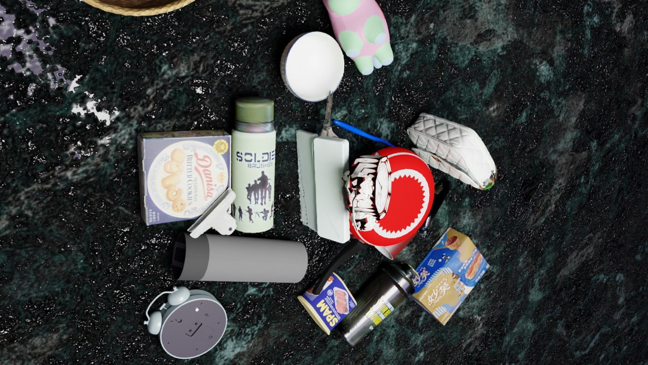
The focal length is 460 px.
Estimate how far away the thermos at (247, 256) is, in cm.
85.3
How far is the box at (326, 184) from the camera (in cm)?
86.5
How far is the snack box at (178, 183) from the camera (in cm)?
77.2
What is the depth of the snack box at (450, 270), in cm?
120.6
